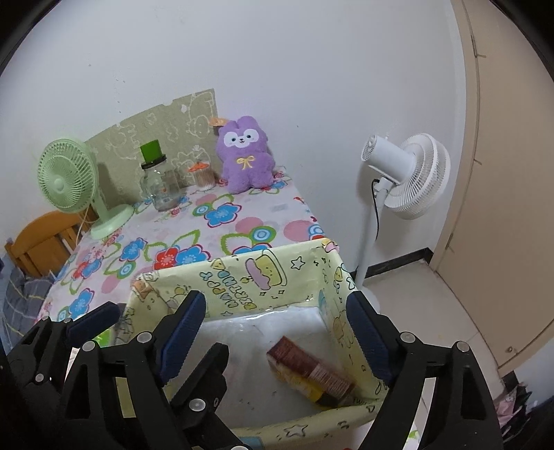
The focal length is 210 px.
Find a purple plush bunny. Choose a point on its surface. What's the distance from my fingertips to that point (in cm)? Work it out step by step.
Where the fingertips would meet: pixel (277, 296), depth ~ 12.9 cm
Purple plush bunny: pixel (241, 147), depth ~ 49.2 cm
Forward = object depth - fingertip depth = 49.2 - 12.9 = 36.3 cm
Right of the fingertips ~ -8.5 cm
Down from the fingertips ~ -25.9 cm
Distance = sqrt(forward**2 + right**2 + down**2) = sqrt(36.3**2 + (-8.5)**2 + (-25.9)**2) = 45.4 cm
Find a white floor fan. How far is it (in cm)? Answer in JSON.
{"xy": [414, 169], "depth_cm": 49.7}
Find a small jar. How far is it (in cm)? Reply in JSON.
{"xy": [158, 183], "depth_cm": 47.3}
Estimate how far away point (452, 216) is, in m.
0.830
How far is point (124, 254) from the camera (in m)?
0.389
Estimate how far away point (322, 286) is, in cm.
20.2
